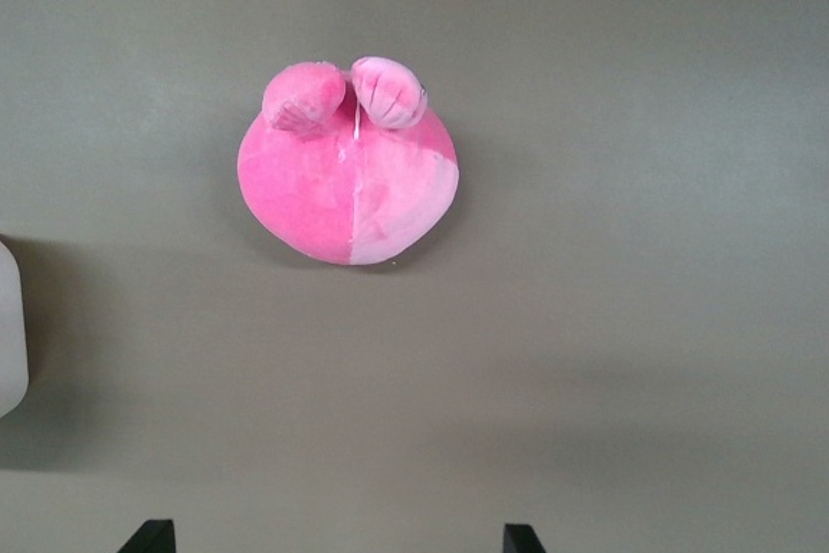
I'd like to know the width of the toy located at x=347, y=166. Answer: Something like 180 millimetres.
